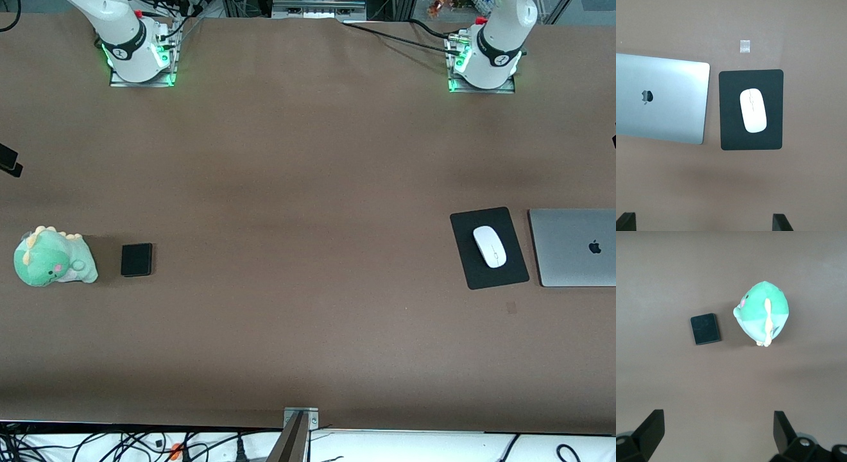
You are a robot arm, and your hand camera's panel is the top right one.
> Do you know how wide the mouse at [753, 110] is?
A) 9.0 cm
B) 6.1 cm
B) 6.1 cm
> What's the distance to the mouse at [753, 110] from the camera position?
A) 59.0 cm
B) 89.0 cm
A) 59.0 cm
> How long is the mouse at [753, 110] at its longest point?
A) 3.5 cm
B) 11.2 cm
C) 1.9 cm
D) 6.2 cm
B) 11.2 cm
